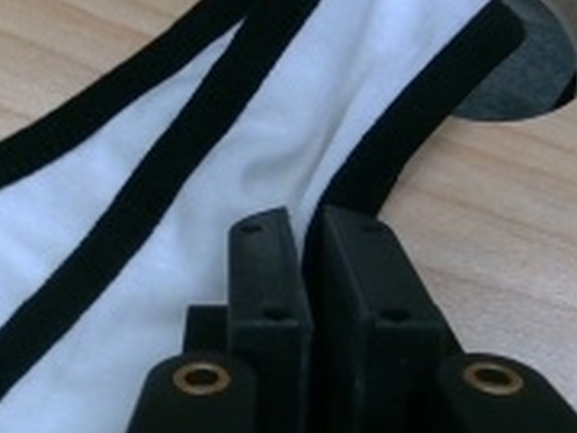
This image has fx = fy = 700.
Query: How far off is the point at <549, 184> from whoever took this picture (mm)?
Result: 124 mm
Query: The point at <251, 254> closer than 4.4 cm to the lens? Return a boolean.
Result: false
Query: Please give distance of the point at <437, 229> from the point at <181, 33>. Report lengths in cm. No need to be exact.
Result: 6 cm
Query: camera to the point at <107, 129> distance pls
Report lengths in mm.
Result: 125 mm
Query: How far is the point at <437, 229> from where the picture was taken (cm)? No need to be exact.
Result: 12 cm
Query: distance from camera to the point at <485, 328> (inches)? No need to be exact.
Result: 4 in
